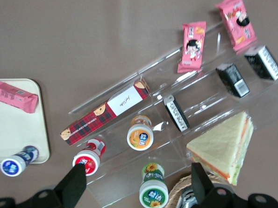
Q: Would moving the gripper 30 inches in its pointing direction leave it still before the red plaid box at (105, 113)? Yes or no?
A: no
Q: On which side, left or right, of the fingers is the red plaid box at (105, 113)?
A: left
